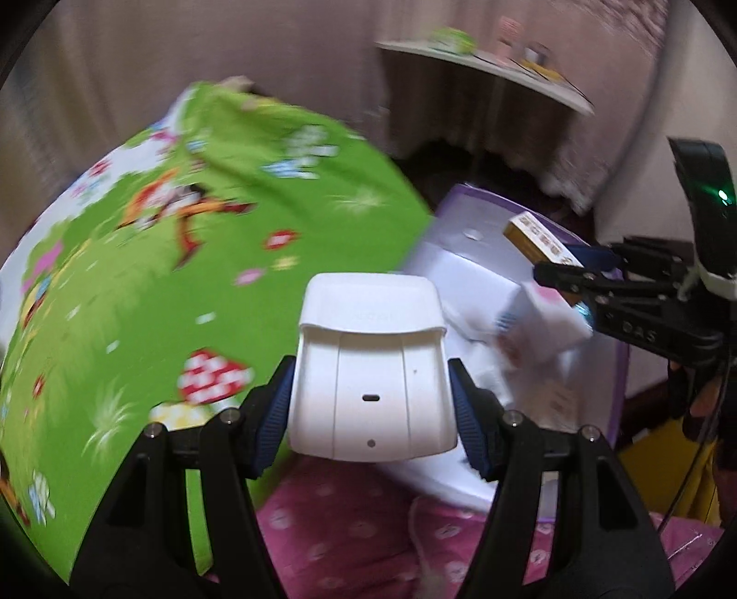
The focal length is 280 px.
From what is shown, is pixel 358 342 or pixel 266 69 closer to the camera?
pixel 358 342

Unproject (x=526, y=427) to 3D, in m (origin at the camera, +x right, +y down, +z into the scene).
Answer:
(0.046, 0.041, 0.068)

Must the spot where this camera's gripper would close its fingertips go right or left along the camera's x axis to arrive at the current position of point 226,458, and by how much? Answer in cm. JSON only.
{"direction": "left", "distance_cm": 3.7}

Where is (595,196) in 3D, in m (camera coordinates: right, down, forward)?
(1.228, -0.509, 1.138)

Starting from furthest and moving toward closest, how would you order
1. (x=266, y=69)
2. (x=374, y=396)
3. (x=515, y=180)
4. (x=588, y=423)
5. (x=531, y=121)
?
(x=515, y=180)
(x=531, y=121)
(x=266, y=69)
(x=588, y=423)
(x=374, y=396)

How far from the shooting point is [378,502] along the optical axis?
0.595 ft

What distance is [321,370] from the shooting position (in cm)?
10.5

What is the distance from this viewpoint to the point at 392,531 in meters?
0.164

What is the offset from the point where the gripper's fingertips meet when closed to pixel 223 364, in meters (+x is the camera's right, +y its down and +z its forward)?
(-0.118, 0.025, 0.067)

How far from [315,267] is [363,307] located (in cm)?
14.4

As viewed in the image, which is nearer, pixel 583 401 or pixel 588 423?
pixel 588 423

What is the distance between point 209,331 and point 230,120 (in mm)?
316

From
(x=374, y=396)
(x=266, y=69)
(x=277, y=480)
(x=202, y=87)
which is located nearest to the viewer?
(x=374, y=396)

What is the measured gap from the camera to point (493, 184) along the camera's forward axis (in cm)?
135.9

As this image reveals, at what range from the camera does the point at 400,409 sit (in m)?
0.096

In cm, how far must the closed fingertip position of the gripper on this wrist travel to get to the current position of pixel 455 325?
23.1

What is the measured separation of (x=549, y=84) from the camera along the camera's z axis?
0.608 meters

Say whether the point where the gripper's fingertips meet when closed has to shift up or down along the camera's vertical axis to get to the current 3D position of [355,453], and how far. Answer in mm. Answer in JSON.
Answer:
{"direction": "down", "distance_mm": 22}

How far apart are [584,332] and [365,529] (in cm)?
29.9

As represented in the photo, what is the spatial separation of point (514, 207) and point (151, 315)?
1.394ft

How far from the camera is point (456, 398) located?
96 mm

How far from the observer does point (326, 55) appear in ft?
1.883

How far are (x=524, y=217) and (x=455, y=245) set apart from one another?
0.220m

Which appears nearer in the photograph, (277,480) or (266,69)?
(277,480)

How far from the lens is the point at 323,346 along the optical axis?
111mm

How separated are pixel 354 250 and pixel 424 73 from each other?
123.9cm

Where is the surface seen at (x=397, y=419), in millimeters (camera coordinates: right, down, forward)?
(9, 47, 94)
